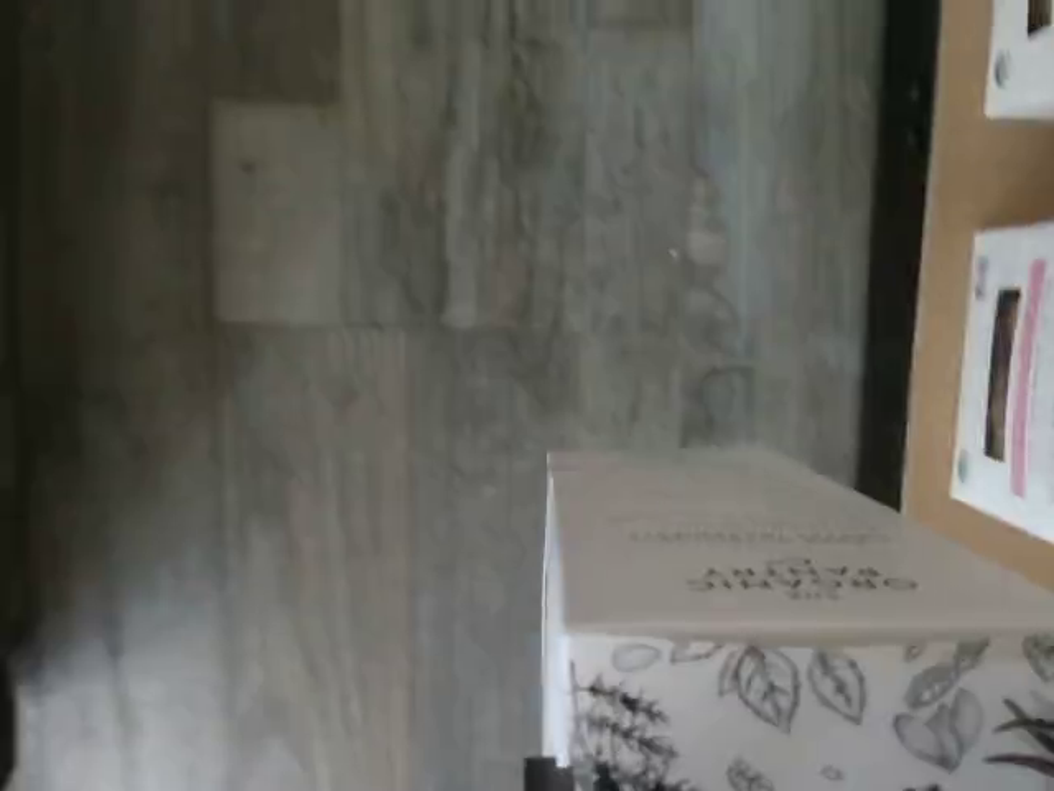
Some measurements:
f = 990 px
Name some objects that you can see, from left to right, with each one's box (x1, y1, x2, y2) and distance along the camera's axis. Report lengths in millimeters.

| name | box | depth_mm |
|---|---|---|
| brown wooden shelf | [904, 0, 1054, 588] | 444 |
| white box | [950, 224, 1054, 541] | 410 |

